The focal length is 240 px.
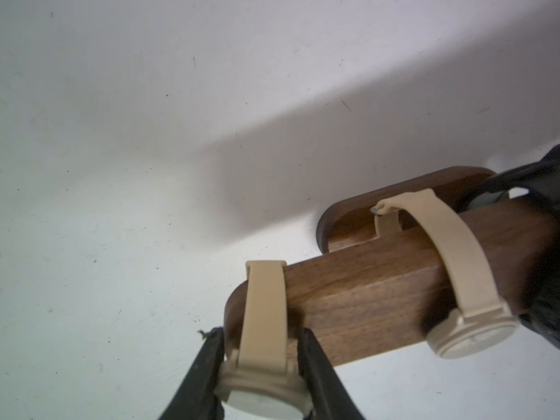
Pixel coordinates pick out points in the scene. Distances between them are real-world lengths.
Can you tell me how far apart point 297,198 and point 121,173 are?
12.6 centimetres

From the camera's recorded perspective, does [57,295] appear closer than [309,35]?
No

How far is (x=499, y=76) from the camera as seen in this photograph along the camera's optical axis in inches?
6.55

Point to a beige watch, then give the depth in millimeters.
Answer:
(265, 308), 82 millimeters

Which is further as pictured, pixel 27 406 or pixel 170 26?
pixel 27 406

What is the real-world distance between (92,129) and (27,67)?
0.052 meters

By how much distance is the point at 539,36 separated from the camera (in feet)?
0.537

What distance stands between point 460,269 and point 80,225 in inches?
8.83

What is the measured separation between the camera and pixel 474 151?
0.576ft

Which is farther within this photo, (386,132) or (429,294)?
(386,132)

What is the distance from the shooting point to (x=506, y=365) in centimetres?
21.9

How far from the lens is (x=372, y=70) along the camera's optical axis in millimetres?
158

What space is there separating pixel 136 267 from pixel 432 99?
24.0 centimetres

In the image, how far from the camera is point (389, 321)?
99 millimetres

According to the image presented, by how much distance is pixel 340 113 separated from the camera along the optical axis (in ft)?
0.532

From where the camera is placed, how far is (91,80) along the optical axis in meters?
0.145

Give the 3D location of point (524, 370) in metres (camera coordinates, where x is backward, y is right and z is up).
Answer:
(-0.221, 0.209, -0.130)

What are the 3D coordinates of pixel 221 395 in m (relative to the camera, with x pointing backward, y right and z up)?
(-0.069, -0.018, -0.051)
